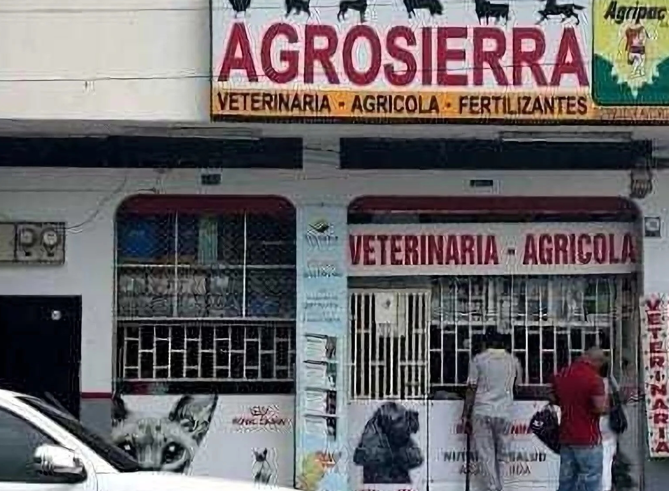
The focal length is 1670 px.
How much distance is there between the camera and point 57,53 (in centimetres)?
1498

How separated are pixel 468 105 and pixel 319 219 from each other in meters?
2.02

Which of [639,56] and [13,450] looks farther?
[639,56]

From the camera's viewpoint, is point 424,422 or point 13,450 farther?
point 424,422

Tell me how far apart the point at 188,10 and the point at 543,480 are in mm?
5587

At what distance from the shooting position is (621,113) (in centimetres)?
1488

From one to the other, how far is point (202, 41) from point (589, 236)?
13.8ft

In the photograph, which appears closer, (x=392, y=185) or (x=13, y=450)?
(x=13, y=450)

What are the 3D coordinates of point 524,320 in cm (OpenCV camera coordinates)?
(185, 74, 1625)

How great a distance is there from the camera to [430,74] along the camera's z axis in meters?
14.9

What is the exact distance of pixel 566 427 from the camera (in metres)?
13.8

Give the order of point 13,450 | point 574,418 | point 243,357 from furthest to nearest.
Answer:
1. point 243,357
2. point 574,418
3. point 13,450

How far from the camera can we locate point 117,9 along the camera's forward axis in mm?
15044

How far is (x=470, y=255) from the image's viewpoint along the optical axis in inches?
635

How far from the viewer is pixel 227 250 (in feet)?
53.4

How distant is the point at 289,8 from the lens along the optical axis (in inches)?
585

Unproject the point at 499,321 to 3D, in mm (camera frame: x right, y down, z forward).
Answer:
(1604, 739, 16235)

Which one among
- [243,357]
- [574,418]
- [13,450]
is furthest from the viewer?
[243,357]

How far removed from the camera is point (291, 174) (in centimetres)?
1602

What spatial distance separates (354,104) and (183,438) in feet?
12.0

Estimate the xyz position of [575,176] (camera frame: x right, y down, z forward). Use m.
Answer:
(2.32, -0.67, 16.02)

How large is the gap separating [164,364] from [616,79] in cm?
504

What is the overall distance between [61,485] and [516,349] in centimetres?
805
